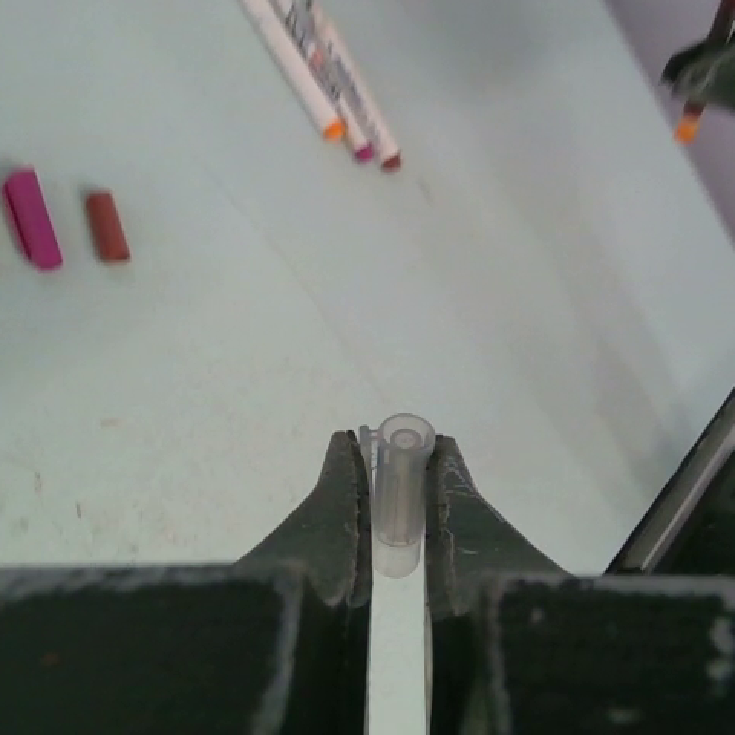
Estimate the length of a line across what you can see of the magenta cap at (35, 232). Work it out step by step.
Actual size ≈ 4.2 cm
Edges: (16, 172), (47, 268)
Apparent size = √((47 - 16)² + (268 - 172)²) = 101 px
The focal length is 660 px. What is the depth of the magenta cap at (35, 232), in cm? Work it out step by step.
Depth = focal length × actual size / apparent size = 660 × 4.2 / 101 = 27.4 cm
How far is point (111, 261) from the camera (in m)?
0.288
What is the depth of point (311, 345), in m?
0.341
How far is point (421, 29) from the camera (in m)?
0.442
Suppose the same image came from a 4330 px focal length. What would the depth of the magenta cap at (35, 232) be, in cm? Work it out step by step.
Depth = focal length × actual size / apparent size = 4330 × 4.2 / 101 = 180.1 cm
